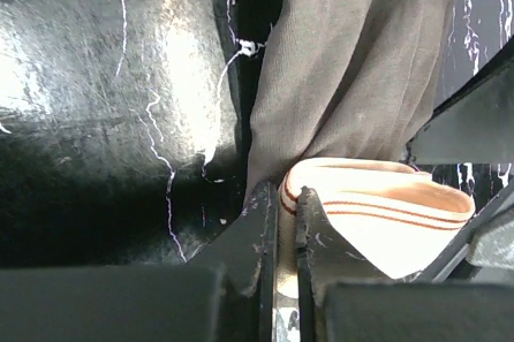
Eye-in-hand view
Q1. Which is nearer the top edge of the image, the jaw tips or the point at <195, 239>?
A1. the jaw tips

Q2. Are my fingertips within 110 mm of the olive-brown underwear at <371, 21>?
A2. yes

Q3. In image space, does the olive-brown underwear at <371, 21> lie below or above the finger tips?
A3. above

